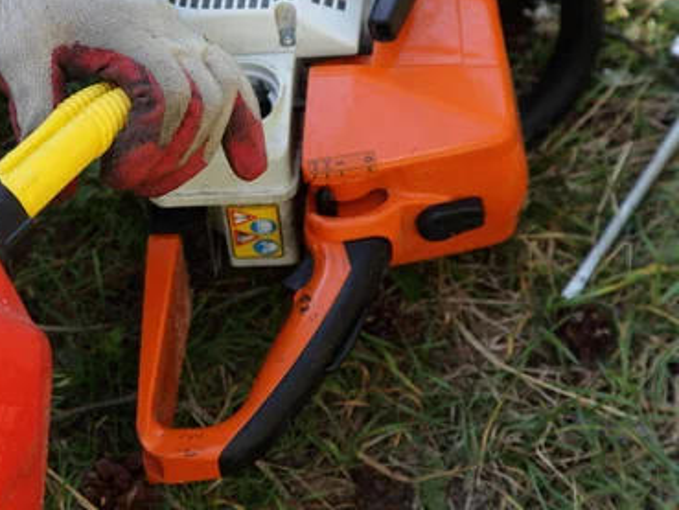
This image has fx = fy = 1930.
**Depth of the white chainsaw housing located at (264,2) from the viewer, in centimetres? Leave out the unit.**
105.4

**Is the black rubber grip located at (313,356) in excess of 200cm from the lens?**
nope

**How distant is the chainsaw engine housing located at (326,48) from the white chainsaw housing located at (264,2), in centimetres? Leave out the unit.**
4.4

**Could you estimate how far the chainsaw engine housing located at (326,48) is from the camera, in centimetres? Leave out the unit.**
106.4

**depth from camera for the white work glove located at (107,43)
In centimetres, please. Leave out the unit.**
96.5

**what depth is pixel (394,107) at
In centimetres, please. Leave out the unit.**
104.7

